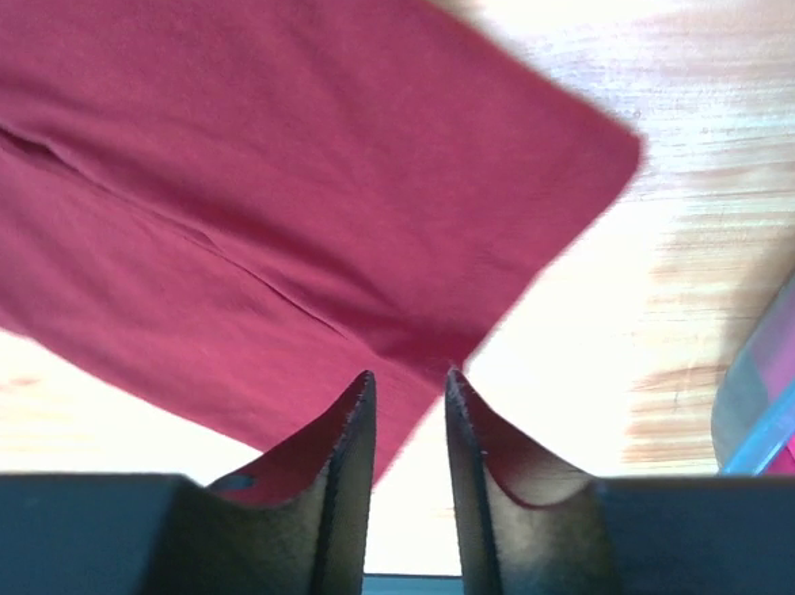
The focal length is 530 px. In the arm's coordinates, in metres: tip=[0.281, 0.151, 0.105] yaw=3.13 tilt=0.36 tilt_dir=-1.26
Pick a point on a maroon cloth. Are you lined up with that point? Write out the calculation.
Maroon cloth: at (262, 194)
Spot straight below the gripper: (436, 258)
Offset right in the image: about -0.071 m
Offset up in the image: about 0.027 m
Image right, in the arm's axes = (cos(yaw), sin(yaw)) = (cos(3.13), sin(3.13)) = (-1.000, 0.012)
Image up, in the arm's axes = (-sin(yaw), cos(yaw)) = (-0.012, -1.000)
Move = offset right * image right + offset up * image up = -0.071 * (-1.000, 0.012) + 0.027 * (-0.012, -1.000) = (0.071, -0.028) m
Goal = tip + move = (0.281, 0.151) + (0.071, -0.028) = (0.352, 0.123) m
Distance to move = sqrt(0.071^2 + (-0.028)^2) = 0.076 m
Lined up (within 0.02 m)? 0.076 >= 0.02, so no
